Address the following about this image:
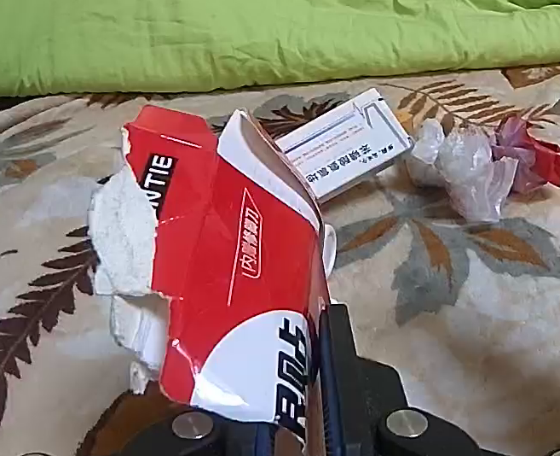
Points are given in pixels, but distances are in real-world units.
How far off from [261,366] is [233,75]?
0.456 m

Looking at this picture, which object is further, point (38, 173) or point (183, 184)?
point (38, 173)

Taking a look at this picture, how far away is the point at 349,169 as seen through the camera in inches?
12.27

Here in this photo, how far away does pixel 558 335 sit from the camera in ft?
0.735

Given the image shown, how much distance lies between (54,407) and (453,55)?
48.5 cm

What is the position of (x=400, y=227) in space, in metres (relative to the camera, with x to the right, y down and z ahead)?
(0.073, 0.000, 0.312)

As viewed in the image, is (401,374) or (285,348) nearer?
(285,348)

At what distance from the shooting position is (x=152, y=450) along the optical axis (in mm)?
76

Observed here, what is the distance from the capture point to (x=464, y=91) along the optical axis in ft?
1.574

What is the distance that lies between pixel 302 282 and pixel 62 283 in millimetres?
212

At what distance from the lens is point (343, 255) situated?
0.295 metres

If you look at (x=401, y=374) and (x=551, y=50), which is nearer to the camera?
(x=401, y=374)

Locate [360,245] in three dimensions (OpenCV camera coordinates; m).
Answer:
(0.047, 0.010, 0.301)

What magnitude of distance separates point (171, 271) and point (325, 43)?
1.507 ft

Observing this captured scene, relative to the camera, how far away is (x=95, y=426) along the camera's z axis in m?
0.200

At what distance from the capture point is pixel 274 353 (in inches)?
3.69

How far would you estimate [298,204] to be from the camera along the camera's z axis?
5.30 inches
